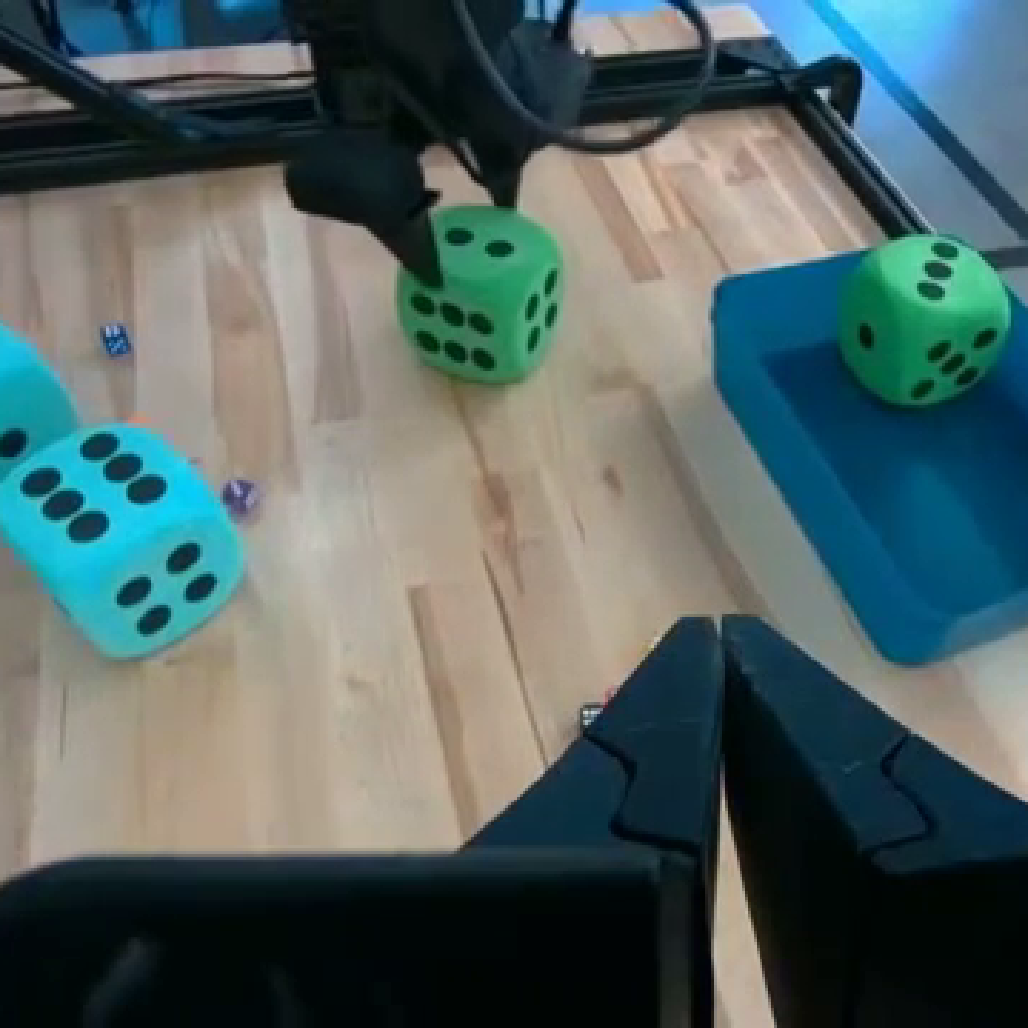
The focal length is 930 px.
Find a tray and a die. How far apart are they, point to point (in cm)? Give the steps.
Tray: at (992, 504), depth ≈ 55.4 cm
Die: at (478, 324), depth ≈ 54.9 cm
Difference across the image ≈ 32.3 cm
Depth difference = 55.4 - 54.9 = 0.5 cm
Straight-line distance = √(difference across the image² + depth difference²) = √(32.3² + 0.5²) = 32.3 cm
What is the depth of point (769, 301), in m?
0.59
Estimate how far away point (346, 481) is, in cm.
53.4
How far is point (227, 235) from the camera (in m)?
0.66
